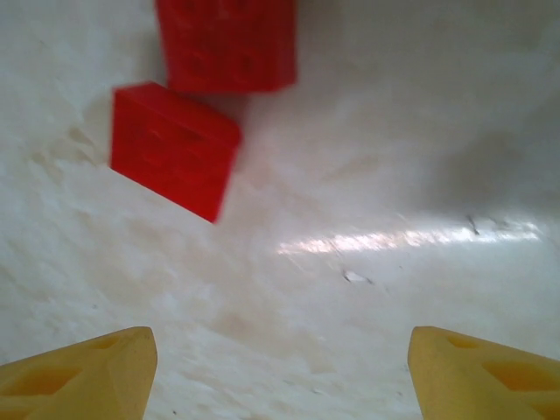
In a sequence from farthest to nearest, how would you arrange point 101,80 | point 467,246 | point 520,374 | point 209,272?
point 209,272, point 101,80, point 467,246, point 520,374

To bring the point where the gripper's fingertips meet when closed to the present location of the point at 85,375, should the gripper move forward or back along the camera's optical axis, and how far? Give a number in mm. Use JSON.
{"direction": "back", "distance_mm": 28}

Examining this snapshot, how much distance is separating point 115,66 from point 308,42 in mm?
81

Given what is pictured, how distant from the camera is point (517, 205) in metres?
0.107

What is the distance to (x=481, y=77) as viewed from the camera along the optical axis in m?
0.096

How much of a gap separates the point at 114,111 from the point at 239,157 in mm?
47

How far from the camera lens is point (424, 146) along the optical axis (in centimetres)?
10.9

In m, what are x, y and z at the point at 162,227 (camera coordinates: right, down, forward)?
(-0.058, 0.007, 0.169)

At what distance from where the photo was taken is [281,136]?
0.125m

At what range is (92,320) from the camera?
0.236 metres

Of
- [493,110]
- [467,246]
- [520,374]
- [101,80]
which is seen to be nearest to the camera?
[520,374]

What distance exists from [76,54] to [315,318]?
0.154m

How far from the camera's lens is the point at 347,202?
0.128 m

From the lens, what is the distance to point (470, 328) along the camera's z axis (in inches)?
5.24

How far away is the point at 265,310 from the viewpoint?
0.556 feet

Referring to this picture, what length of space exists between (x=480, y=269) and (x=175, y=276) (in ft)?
0.464

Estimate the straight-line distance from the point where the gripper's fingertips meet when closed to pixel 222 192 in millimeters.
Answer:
53

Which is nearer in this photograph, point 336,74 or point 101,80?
point 336,74

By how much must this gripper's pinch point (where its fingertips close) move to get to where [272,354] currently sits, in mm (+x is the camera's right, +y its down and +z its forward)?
(-5, 40, 90)

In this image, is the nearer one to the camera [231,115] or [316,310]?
[231,115]

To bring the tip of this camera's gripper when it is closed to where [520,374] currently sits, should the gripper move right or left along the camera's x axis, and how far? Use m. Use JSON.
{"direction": "right", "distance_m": 0.049}

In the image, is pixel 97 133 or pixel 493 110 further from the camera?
pixel 97 133

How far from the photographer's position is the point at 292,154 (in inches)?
5.00

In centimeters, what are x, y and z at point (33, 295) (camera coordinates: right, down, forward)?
(-18.2, 6.0, 25.1)

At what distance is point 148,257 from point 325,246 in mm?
99

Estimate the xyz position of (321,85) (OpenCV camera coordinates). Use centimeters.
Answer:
(1.4, -4.2, 11.2)

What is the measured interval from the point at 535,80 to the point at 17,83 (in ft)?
0.679
